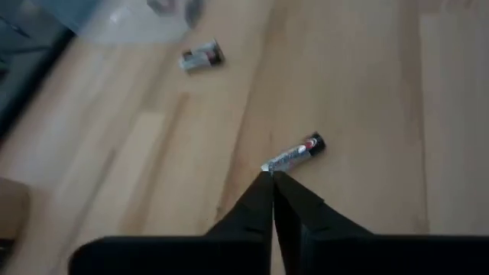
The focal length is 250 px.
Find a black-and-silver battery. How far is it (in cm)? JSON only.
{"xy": [204, 56], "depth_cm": 27.4}
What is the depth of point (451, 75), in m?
0.179
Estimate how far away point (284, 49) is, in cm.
25.0
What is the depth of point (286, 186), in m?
0.087
